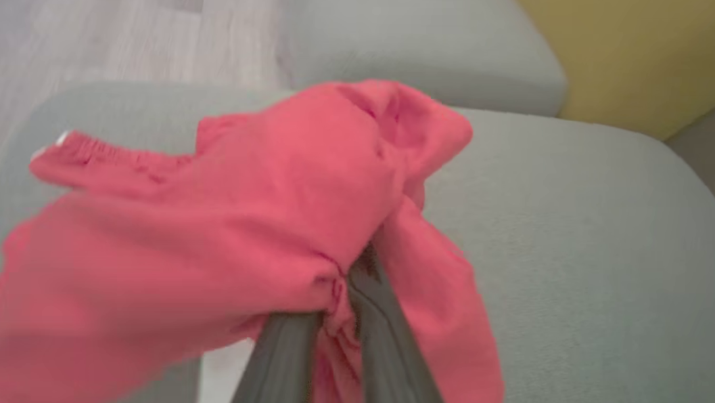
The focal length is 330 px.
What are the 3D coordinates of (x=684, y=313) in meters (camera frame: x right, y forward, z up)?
(0.400, 0.409, -0.137)

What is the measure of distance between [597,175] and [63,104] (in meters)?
0.701

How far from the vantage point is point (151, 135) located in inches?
12.89

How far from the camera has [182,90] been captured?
385 mm

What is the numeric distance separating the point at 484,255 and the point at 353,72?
16.15 inches

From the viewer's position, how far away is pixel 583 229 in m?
0.422

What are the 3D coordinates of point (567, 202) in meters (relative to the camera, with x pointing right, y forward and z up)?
(0.270, 0.442, -0.001)

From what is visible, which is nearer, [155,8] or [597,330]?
[597,330]

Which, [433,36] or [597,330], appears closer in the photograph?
[597,330]

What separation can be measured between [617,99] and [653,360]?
60.5cm

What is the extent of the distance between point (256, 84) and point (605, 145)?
83.4 centimetres

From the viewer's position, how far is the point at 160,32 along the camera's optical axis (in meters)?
0.930

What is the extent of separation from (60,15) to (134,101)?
34.19 inches

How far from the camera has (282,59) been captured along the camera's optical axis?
40.78 inches

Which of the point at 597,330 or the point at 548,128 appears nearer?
the point at 597,330

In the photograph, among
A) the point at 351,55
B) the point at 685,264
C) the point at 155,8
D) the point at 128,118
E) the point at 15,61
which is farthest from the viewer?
the point at 155,8

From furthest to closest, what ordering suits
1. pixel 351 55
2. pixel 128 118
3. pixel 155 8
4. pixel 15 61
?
pixel 155 8, pixel 15 61, pixel 351 55, pixel 128 118

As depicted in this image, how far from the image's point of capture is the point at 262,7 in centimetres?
115.3

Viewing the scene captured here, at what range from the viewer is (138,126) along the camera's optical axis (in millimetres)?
330

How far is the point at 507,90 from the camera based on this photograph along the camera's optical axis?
70.4 cm

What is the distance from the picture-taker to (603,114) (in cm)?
77.2

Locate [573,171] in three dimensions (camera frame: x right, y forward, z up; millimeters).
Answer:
(308, 491, 43)

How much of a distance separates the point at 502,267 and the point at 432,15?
21.48 inches
